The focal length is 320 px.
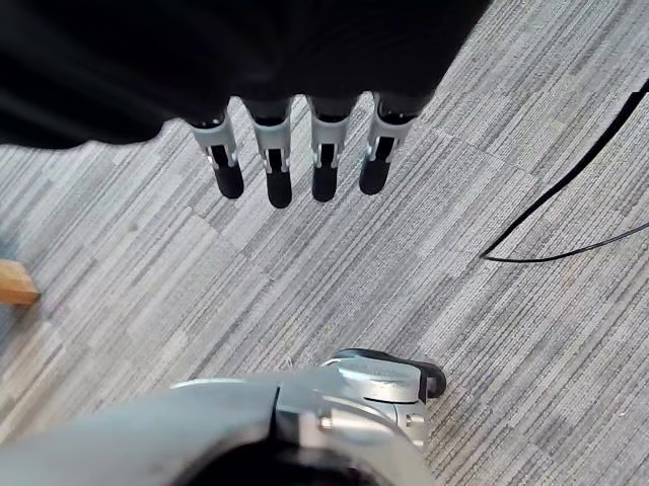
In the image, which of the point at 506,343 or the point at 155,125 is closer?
the point at 155,125

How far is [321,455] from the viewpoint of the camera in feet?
0.314

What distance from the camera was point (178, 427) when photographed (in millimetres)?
84

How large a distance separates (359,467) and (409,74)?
11.3 centimetres

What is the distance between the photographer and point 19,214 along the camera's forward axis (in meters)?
0.796

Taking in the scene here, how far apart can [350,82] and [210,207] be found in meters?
0.658

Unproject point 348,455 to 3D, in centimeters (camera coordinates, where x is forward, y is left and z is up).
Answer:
(10.0, -1.0, -6.1)

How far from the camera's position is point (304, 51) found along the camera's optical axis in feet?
0.218

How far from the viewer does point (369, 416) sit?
11.3 centimetres

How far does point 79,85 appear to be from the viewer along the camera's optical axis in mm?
68

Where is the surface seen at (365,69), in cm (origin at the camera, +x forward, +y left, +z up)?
(7.3, -1.1, 4.4)

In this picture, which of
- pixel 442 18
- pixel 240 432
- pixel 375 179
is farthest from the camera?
pixel 375 179

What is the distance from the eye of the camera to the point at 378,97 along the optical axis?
4.44 inches

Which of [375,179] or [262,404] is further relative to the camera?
[375,179]

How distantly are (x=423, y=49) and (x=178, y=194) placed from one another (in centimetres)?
72.7

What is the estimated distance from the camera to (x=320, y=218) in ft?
2.048

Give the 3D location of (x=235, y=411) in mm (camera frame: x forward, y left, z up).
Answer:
(94, 24, -44)

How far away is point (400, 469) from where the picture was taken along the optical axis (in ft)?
0.372

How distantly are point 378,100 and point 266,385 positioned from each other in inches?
4.38

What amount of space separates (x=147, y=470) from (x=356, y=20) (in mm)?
104

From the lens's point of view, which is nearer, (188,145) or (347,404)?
(347,404)

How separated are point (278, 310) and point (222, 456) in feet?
1.706

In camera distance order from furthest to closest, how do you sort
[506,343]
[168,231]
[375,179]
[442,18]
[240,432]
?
[168,231]
[506,343]
[375,179]
[240,432]
[442,18]
